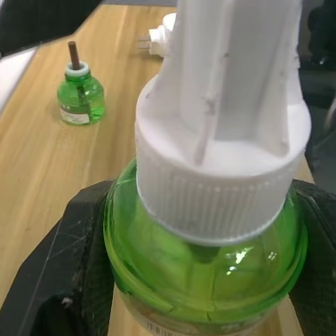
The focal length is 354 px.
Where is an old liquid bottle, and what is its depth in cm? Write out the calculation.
Location: (79, 95)
Edge pixels: (61, 83), (100, 83)
Span in pixels = 100 - 61 = 39 px
Real span ~ 3.4 cm
Depth = focal length * real span / span in pixels = 354 * 3.4 / 39 = 30.9 cm
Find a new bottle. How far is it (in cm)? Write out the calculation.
Location: (203, 257)
Edge pixels: (136, 143), (303, 148)
Span in pixels = sqrt((303 - 136)**2 + (148 - 143)**2) = 167 px
Real span ~ 2.7 cm
Depth = focal length * real span / span in pixels = 354 * 2.7 / 167 = 5.7 cm
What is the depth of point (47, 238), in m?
0.07
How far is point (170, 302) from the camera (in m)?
0.07
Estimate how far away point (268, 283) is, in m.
0.07
